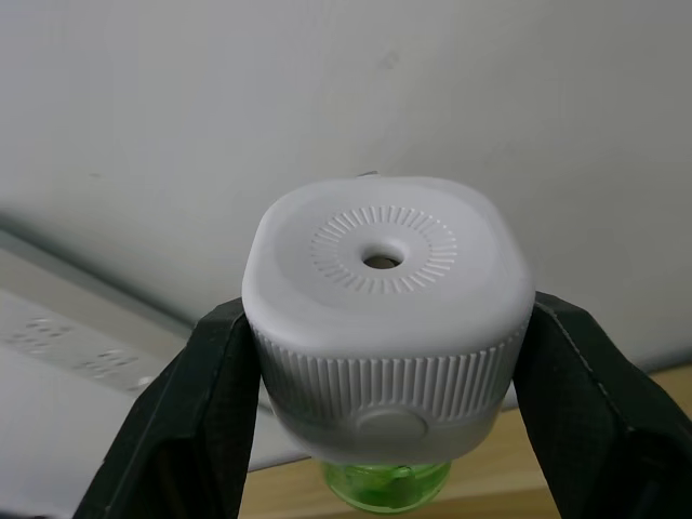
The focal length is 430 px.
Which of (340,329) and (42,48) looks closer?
(340,329)

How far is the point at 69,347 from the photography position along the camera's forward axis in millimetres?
273

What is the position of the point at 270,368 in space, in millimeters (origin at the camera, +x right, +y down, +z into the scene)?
(-14, 21, 80)

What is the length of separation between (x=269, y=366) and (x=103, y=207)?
19.0 cm

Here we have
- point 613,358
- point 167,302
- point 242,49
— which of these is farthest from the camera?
point 167,302

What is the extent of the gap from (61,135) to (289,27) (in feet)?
0.400

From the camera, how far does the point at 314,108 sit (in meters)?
0.170

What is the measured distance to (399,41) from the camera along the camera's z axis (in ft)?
0.487

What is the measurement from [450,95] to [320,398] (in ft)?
0.420

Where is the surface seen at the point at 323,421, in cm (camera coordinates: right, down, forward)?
(-0.4, 3.1, 8.0)

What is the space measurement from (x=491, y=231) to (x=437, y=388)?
34mm

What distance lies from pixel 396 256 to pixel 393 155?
99 mm

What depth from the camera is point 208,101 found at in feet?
0.566

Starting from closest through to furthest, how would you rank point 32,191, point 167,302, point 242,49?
point 242,49 → point 32,191 → point 167,302

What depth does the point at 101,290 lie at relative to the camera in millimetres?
238

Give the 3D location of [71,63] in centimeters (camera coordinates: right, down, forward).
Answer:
(-11.0, -7.7, 16.7)

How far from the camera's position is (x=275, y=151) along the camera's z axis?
187 millimetres

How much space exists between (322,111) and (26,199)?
0.174 m

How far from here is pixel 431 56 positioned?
151 millimetres

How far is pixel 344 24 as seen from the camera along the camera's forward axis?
0.481 ft

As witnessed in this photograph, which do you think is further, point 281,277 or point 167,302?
point 167,302

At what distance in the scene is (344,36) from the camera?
14.9 cm

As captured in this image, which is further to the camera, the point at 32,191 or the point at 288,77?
the point at 32,191
